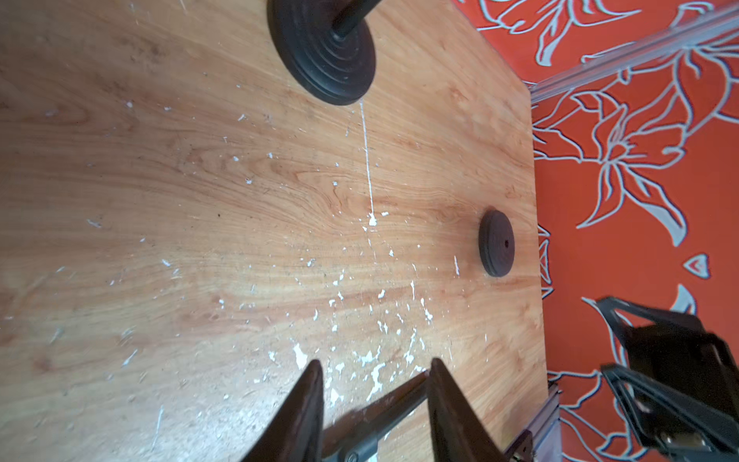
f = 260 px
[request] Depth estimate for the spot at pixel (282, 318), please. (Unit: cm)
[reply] 21.8 cm
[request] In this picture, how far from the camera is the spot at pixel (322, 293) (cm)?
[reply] 24.3 cm
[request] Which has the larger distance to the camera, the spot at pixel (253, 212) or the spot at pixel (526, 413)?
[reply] the spot at pixel (526, 413)
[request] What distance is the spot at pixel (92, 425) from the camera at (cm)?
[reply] 14.8 cm
